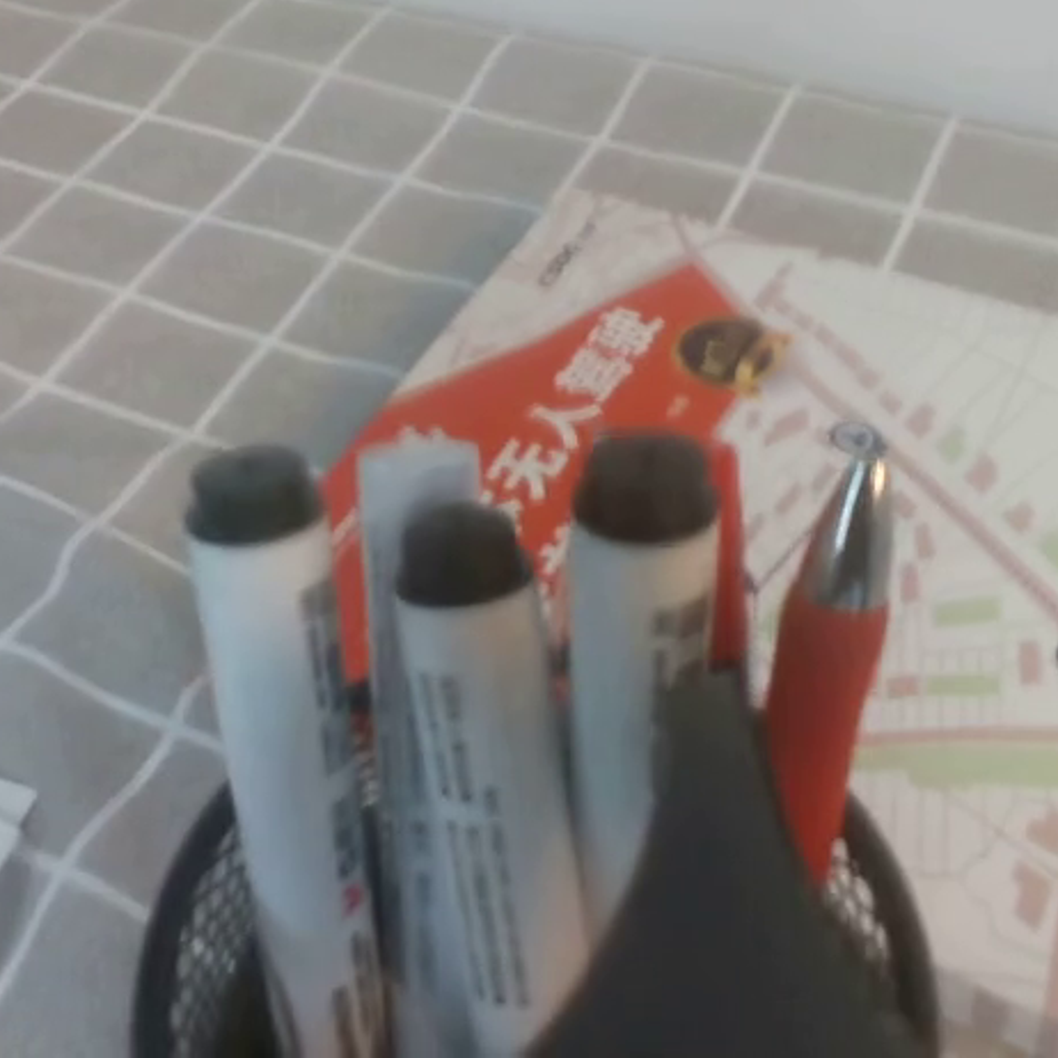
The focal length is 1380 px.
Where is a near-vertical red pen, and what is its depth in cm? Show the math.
Location: (825, 644)
Edges: (778, 638), (878, 662)
Span in the image = √((878 − 778)² + (662 − 638)²) = 103 px
Actual span ≈ 1.1 cm
Depth = focal length × actual span / span in the image = 1380 × 1.1 / 103 = 14.7 cm
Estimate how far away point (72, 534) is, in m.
0.344
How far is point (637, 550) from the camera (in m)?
0.146
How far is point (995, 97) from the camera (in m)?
0.433
